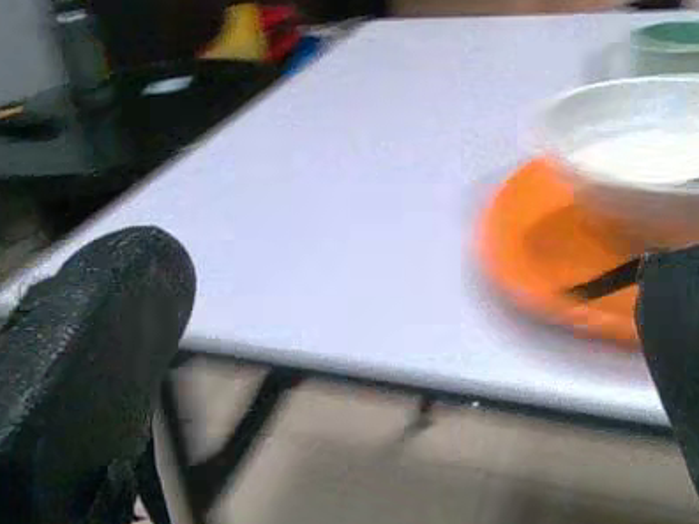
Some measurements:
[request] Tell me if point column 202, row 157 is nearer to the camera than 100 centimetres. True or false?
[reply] true
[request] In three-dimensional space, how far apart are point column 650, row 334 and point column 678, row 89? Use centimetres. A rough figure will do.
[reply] About 37 centimetres, straight-line.
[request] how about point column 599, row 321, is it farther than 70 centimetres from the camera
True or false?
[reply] false
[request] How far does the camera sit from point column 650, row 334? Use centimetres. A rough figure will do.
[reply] Point column 650, row 334 sits about 10 centimetres away.
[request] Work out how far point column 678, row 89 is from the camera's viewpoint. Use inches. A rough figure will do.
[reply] It's about 16 inches away.
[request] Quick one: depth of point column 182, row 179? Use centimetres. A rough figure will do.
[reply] 57 centimetres or so.
